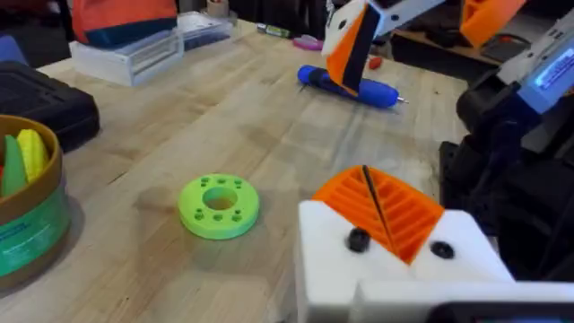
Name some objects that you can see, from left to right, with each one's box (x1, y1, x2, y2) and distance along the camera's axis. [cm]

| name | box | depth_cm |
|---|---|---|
| black plastic case | [0, 62, 100, 152] | 40.0 |
| brown bucket | [0, 115, 70, 289] | 24.9 |
| yellow toy corn | [17, 129, 48, 182] | 27.7 |
| orange and teal bag | [73, 0, 177, 48] | 52.9 |
| green round plastic disc | [178, 173, 259, 240] | 37.3 |
| blue electric screwdriver | [298, 65, 408, 109] | 63.2 |

